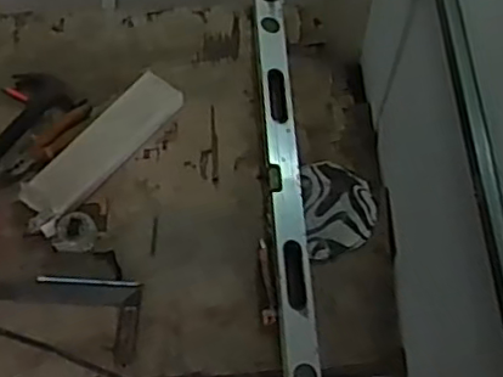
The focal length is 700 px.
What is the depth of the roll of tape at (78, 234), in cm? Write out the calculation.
Edges: (52, 238), (97, 238)
Physical size ≈ 7.3 cm
Size in pixels = 97 − 52 = 45 px
Depth = focal length × physical size / size in pixels = 700 × 7.3 / 45 = 113.6 cm
